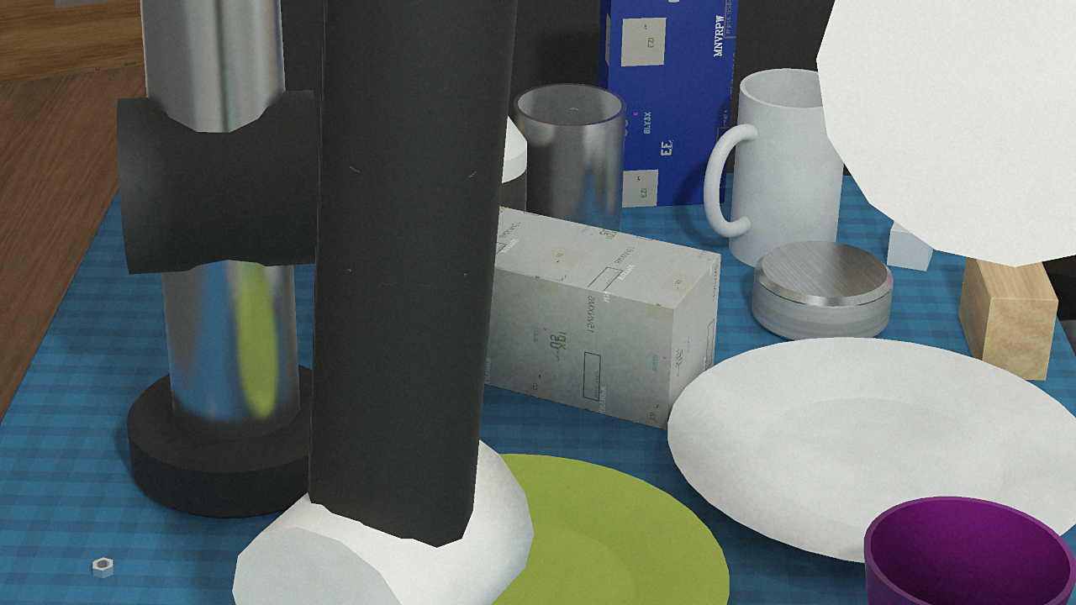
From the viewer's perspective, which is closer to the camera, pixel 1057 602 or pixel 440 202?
pixel 440 202

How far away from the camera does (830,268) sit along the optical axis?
1.185m

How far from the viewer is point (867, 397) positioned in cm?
110.9

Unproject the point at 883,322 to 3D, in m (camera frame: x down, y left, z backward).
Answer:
(0.012, -0.211, -1.176)

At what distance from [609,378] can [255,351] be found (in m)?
0.212

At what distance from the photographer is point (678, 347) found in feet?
3.501

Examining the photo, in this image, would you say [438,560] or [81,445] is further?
[81,445]

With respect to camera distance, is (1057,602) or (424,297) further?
(1057,602)

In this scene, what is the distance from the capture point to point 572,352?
3.562ft

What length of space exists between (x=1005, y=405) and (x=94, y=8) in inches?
102.69

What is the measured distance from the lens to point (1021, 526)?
86.2 cm

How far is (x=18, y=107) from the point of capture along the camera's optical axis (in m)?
3.303

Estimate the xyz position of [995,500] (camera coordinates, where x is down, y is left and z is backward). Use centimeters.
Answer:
(10.5, -24.2, -101.7)

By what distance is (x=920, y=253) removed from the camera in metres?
1.256

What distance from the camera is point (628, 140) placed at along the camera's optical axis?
1.315 meters

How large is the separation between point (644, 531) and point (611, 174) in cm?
32.0

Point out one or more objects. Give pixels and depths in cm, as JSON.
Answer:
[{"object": "plate", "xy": [867, 439], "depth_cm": 107.0}, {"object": "nut", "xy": [102, 568], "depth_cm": 94.9}]

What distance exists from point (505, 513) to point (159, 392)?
355mm
